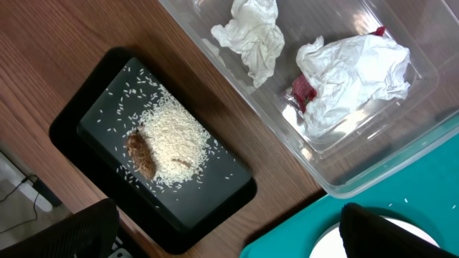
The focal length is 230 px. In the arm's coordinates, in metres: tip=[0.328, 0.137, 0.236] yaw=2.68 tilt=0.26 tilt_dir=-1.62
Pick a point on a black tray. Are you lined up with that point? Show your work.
Black tray: at (177, 213)
Where the gripper would land: (248, 117)
Offset right in the picture ≈ -0.110 m
Offset up in the picture ≈ -0.164 m
Picture right, in the arm's axes = (cos(yaw), sin(yaw)) = (cos(2.68), sin(2.68)) = (-0.895, 0.445)
Picture up, in the arm's axes = (-sin(yaw), cos(yaw)) = (-0.445, -0.895)
Move = offset right × picture right + offset up × picture up = -0.110 × (-0.895, 0.445) + (-0.164) × (-0.445, -0.895) = (0.171, 0.098) m
Goal = tip + move = (0.328, 0.137) + (0.171, 0.098) = (0.499, 0.235) m
Distance to move = √(0.171² + 0.098²) = 0.197 m
Lined up (within 0.02 m)? 0.197 ≥ 0.02, so no
